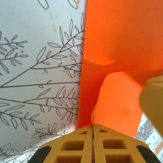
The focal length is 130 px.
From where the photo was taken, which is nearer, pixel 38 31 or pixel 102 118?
pixel 38 31

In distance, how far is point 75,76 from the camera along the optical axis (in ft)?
0.288

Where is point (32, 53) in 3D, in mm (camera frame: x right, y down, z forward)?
(-25, -14, 69)

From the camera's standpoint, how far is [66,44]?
0.252 ft

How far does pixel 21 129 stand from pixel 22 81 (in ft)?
0.098

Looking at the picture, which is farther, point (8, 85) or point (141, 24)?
point (141, 24)

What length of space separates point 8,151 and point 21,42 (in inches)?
2.48

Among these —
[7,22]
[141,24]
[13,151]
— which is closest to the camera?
[7,22]

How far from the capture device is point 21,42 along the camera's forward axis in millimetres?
65

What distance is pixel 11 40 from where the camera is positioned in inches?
2.45

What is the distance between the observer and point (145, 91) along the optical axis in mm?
72

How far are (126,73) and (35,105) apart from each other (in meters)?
0.076

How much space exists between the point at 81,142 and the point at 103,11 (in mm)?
78

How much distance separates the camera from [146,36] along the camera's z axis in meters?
0.111

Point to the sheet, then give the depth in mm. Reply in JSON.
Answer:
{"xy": [129, 40], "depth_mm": 102}

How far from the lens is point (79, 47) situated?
0.270 ft

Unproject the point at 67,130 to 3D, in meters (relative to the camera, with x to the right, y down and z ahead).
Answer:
(-0.010, 0.037, 0.101)

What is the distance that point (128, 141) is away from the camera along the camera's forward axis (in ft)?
0.214
